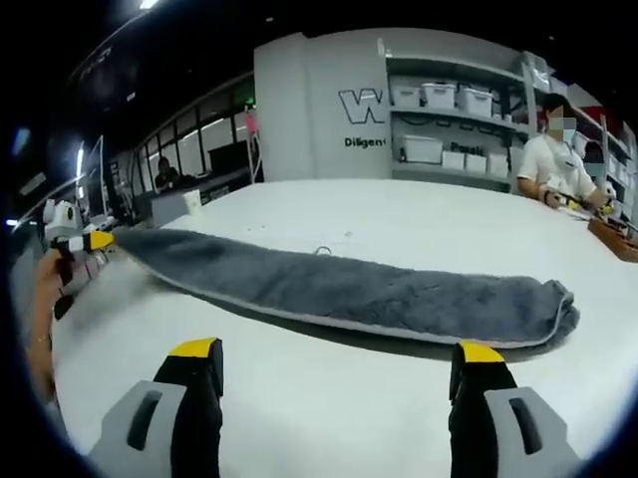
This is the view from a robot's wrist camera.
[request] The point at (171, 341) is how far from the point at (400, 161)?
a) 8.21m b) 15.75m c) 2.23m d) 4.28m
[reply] c
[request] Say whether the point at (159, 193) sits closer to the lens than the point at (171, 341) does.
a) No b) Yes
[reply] a
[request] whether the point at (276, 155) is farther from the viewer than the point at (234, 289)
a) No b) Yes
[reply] b
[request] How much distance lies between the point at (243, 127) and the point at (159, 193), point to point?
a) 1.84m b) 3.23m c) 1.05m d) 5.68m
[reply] a
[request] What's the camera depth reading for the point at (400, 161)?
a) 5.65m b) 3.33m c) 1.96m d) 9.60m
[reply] c
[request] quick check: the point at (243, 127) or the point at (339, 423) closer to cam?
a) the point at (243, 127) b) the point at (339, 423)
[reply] b
